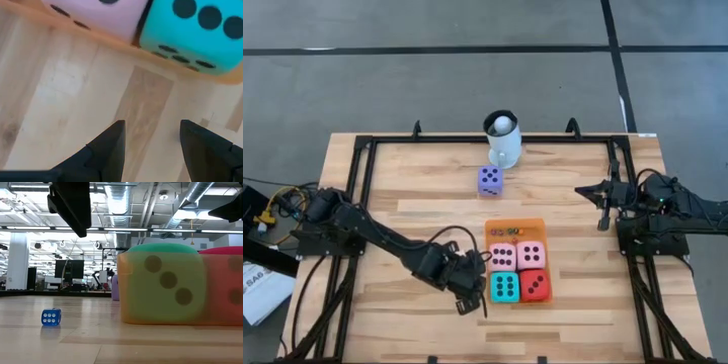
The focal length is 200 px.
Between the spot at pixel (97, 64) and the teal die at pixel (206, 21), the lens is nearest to the teal die at pixel (206, 21).
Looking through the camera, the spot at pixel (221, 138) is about 8.0 cm away.
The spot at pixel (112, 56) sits 21.6 cm from the camera.
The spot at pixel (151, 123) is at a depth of 21.5 cm.
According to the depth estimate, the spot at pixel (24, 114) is 21.8 cm from the camera.
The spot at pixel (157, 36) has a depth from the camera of 14.5 cm.
